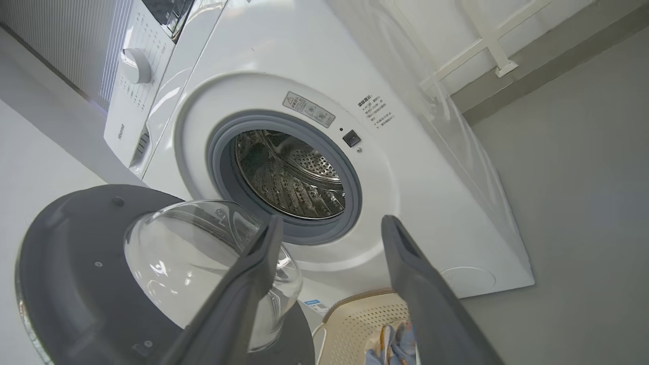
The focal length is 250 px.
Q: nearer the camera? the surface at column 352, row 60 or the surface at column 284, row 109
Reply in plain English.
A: The surface at column 352, row 60 is in front.
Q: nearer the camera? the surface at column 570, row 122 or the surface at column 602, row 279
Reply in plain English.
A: The surface at column 602, row 279 is in front.
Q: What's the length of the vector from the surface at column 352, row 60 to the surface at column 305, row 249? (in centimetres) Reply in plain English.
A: I'd say 44.7 centimetres.
